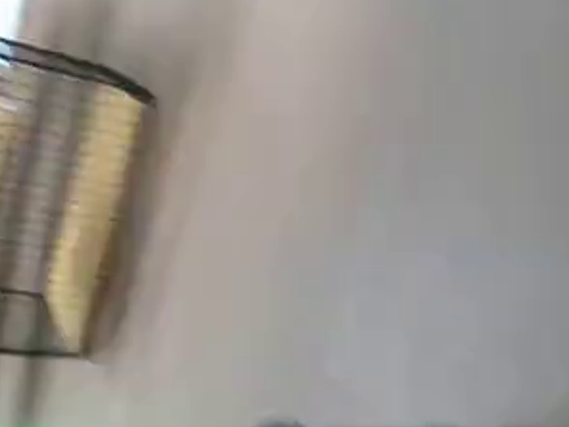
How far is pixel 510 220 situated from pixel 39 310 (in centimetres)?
59.6

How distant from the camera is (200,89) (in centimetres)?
61.1

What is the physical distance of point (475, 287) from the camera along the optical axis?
35.0cm

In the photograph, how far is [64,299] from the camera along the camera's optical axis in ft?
2.567

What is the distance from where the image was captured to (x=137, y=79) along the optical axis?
72.7 centimetres

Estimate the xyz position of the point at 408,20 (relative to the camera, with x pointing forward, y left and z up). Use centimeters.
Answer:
(41.3, -6.7, 10.4)

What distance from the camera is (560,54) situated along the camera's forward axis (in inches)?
12.95

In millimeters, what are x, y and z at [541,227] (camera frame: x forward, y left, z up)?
(324, -111, -7)

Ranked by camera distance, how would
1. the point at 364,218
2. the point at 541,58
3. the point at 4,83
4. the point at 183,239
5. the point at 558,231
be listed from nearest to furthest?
the point at 558,231, the point at 541,58, the point at 364,218, the point at 183,239, the point at 4,83

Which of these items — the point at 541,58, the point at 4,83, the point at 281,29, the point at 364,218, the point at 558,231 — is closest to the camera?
the point at 558,231

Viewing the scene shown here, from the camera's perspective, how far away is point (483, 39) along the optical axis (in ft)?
1.203

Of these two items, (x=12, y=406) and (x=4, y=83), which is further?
(x=12, y=406)

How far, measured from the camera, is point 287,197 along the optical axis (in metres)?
0.488

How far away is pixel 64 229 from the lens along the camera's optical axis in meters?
0.774

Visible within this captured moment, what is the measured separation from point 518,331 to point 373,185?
12.6 centimetres

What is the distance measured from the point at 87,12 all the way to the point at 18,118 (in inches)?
8.15

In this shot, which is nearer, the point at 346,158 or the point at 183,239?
the point at 346,158

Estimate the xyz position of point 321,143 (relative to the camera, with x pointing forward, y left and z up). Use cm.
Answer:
(46.4, -2.3, 4.2)

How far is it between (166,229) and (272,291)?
6.88 inches

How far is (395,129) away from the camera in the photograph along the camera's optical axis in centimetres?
41.0

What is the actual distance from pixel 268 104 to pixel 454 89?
0.174 metres

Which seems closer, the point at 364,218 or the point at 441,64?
the point at 441,64

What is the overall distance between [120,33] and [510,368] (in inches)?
23.09
